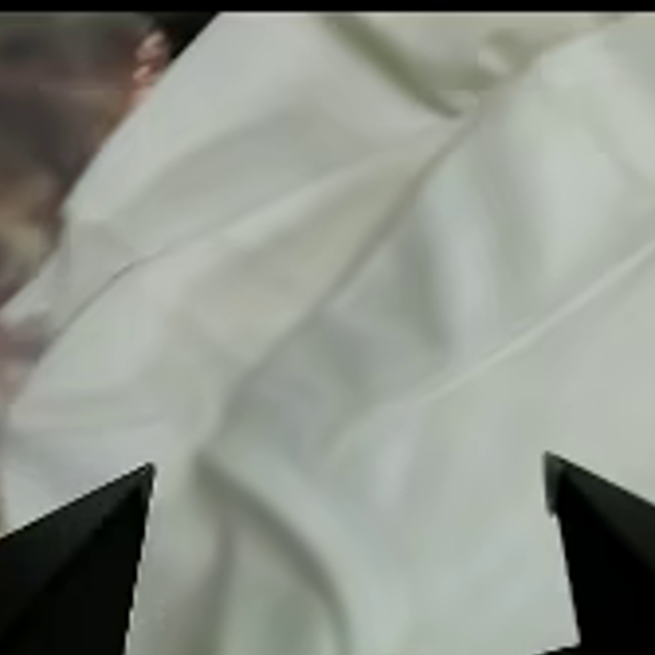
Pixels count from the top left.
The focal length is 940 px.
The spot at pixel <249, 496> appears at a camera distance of 34.3cm.
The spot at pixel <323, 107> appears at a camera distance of 35.5cm.
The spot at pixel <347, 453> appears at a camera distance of 35.6cm.
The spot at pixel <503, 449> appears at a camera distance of 38.6cm.
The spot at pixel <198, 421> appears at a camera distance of 34.1cm.
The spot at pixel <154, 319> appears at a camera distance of 33.7cm.
